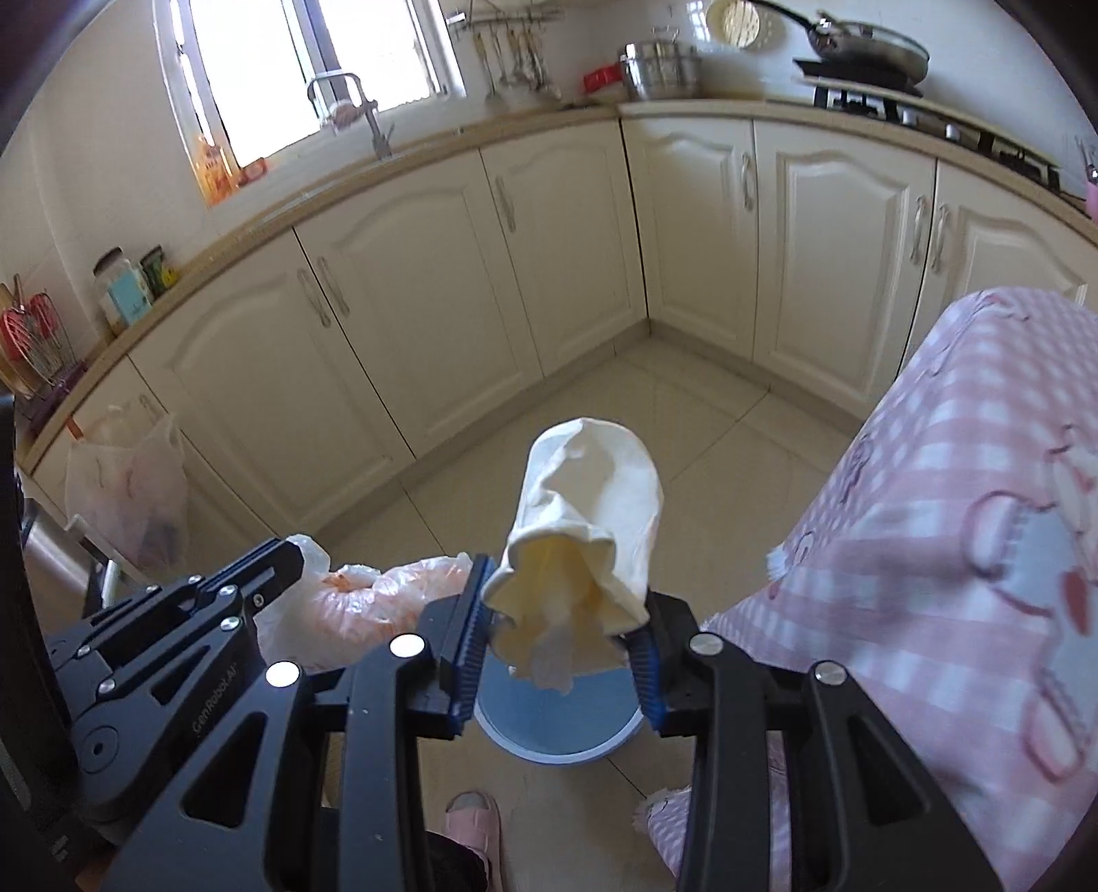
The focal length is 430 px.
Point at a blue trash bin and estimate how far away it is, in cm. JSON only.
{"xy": [556, 714], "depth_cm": 62.5}
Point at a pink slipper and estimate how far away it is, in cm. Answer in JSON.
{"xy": [471, 814], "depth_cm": 50.5}
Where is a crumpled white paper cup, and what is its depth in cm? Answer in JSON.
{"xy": [584, 536], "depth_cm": 8.3}
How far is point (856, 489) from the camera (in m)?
0.235
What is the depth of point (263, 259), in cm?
59.8
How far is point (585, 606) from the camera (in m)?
0.092
